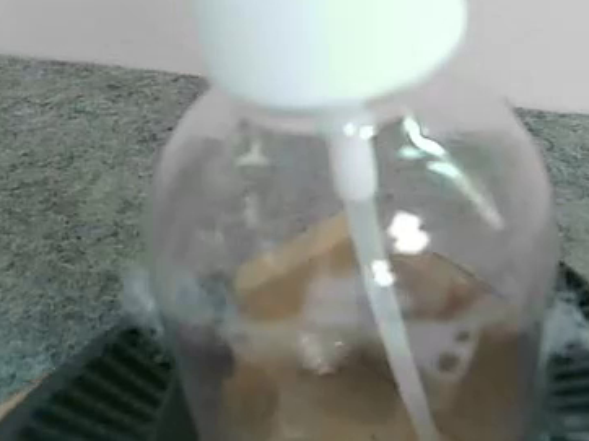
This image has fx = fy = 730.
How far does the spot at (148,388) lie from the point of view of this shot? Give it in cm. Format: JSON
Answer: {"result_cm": 10}
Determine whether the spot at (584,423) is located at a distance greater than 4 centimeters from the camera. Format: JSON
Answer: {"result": true}
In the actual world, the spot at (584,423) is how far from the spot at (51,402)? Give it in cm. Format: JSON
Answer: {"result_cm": 6}
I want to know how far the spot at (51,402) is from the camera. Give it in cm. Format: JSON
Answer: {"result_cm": 9}
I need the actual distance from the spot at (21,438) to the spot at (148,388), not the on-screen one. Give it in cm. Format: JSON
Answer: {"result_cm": 2}
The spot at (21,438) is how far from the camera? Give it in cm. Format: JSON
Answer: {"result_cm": 9}
